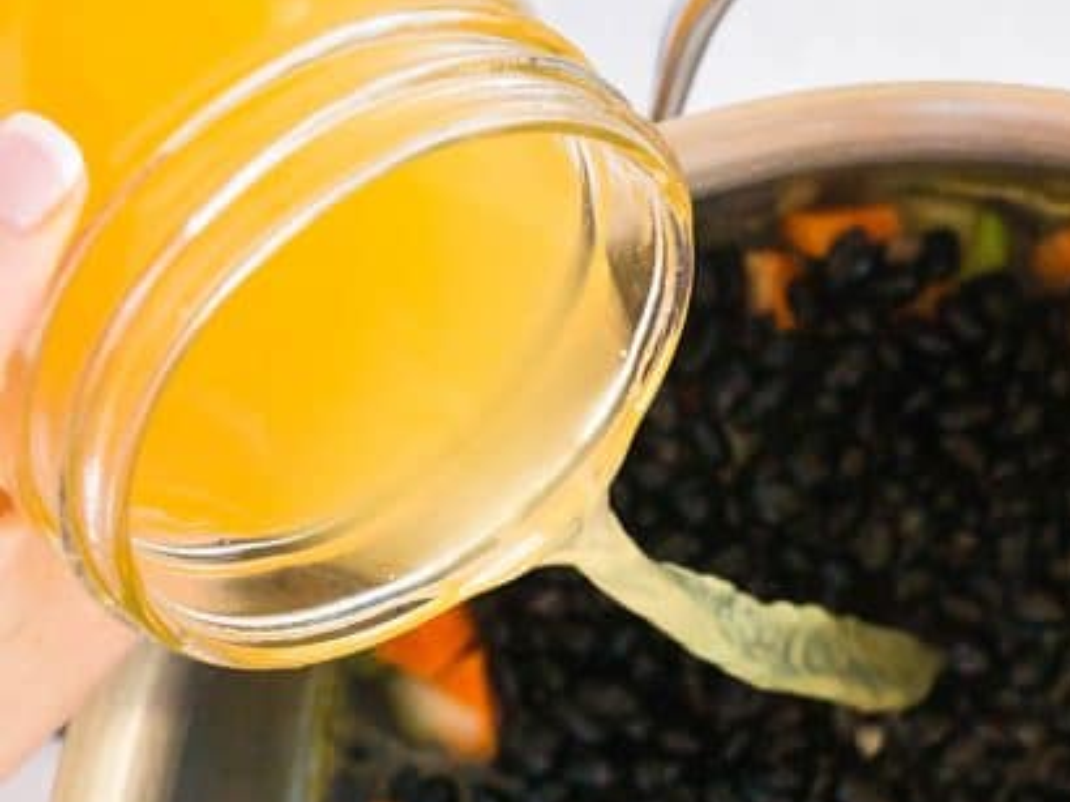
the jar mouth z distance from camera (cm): 45
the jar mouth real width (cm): 9
